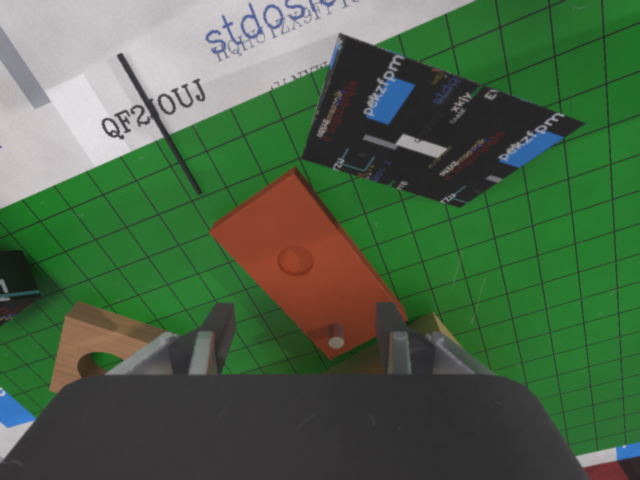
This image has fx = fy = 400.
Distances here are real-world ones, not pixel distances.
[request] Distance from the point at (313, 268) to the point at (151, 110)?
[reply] around 11cm
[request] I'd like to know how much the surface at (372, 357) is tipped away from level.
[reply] around 90 deg
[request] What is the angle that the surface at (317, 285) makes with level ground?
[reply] around 0 deg
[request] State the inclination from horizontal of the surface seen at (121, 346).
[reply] around 0 deg
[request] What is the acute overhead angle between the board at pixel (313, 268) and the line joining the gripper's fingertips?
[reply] around 55 deg
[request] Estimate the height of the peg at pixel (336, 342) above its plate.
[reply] around 1cm
